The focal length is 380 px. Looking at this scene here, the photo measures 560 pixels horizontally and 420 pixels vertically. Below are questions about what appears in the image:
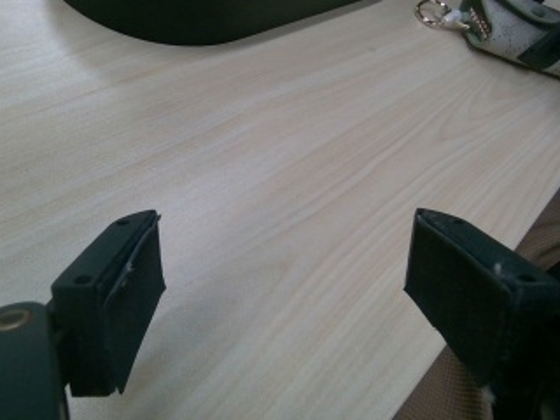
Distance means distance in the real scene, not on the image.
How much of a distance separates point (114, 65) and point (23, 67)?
1.63 inches

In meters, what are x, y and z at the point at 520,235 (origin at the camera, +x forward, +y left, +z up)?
(0.224, -0.135, -0.014)

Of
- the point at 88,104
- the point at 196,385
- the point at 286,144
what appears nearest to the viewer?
the point at 196,385

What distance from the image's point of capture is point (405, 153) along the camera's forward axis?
0.748 feet

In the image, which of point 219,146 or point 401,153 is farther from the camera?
point 401,153

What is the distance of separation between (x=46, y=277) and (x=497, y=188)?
0.801 feet

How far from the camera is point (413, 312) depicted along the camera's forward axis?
176 millimetres

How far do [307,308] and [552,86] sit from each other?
1.013ft

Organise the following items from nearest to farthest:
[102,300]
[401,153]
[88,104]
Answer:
[102,300] < [88,104] < [401,153]

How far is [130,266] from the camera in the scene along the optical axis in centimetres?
7.8

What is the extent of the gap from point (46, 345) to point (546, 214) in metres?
0.37

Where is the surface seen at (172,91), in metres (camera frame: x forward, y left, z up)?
(0.192, 0.056, 0.061)

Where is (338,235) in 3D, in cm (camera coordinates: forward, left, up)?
(18.3, -2.7, -1.2)

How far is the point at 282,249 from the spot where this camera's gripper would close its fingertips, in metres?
0.06

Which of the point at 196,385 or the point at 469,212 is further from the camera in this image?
the point at 469,212

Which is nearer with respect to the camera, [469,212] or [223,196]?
[223,196]

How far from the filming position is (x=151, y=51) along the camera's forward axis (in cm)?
20.1

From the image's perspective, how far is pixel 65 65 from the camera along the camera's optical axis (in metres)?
0.18

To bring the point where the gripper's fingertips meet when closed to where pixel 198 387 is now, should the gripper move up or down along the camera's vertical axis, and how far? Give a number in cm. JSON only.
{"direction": "down", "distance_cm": 5.5}

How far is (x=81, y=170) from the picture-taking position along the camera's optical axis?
0.15 meters

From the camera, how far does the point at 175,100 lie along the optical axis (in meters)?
0.19

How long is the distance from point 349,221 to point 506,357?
119mm

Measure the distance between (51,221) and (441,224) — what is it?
13.5cm

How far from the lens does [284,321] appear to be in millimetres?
153

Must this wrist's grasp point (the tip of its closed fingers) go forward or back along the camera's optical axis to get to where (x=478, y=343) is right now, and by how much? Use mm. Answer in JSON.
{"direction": "back", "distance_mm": 36}

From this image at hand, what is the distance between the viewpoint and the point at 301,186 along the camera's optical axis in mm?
190

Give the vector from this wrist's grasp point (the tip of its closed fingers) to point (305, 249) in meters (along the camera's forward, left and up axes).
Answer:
(0.059, -0.011, -0.010)
